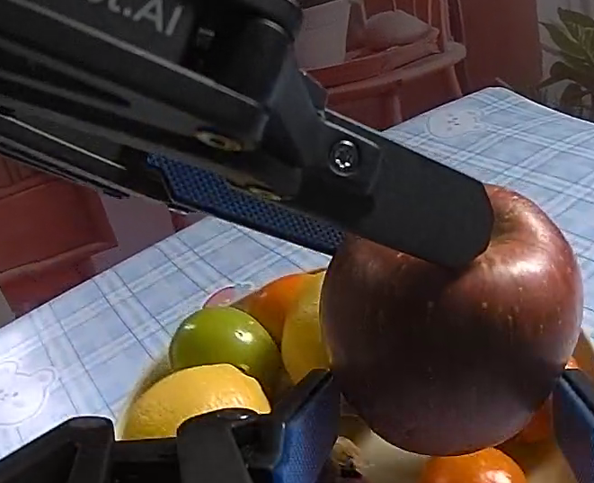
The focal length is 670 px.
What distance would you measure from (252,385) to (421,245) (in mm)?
137

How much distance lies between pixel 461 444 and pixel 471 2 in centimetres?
81.4

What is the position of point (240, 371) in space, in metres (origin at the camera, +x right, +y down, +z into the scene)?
(-0.022, 0.047, 0.247)

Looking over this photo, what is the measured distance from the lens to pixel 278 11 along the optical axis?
0.247 ft

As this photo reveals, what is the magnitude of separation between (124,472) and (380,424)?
0.183ft

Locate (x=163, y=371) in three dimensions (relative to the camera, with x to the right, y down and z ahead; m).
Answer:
(-0.061, 0.057, 0.292)

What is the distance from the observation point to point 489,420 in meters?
0.121

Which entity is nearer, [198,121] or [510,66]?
[198,121]

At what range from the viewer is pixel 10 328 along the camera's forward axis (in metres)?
0.416

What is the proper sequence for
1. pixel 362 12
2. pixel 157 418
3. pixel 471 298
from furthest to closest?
pixel 362 12 → pixel 157 418 → pixel 471 298

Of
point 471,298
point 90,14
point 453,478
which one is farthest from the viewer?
point 453,478

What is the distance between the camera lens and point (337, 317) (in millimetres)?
132

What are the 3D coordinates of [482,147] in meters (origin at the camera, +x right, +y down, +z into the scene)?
(0.132, -0.068, 0.468)

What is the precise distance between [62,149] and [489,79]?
82.5cm

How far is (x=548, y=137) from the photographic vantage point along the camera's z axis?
0.462 m

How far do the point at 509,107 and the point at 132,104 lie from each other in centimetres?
50.8

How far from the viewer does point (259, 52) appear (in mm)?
77

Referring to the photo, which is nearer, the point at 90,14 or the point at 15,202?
the point at 90,14

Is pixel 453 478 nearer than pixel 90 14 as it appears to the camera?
No

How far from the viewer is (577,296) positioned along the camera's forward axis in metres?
0.126

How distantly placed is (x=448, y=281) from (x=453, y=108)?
46.4 cm

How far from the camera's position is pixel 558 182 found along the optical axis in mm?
401

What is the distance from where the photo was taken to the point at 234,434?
95 mm
